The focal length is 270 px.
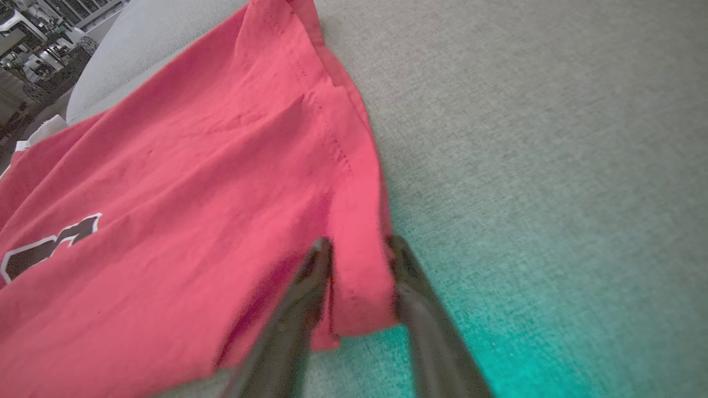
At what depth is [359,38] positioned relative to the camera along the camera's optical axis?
0.550 feet

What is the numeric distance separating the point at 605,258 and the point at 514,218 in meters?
0.028

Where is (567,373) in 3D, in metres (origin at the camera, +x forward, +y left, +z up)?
(0.076, -0.061, -0.044)

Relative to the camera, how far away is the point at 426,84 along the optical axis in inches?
5.21

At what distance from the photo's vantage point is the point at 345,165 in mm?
135

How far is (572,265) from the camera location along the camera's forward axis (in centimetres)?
8.5

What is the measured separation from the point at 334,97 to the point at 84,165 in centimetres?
22.4

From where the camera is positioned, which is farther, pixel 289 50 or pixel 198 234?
pixel 289 50

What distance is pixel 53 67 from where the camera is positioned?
1956 millimetres

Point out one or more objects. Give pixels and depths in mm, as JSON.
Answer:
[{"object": "garment", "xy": [165, 221], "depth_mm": 158}]

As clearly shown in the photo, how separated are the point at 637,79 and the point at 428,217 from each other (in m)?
0.101

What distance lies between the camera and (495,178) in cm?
10.2

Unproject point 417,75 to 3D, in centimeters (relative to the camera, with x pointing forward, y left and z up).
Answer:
(13.7, -3.2, 7.4)

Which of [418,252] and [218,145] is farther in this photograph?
[218,145]

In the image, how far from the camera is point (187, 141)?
0.612 ft

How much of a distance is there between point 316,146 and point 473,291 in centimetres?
10.3

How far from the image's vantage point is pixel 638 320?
76mm

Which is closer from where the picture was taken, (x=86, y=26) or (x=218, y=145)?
(x=218, y=145)
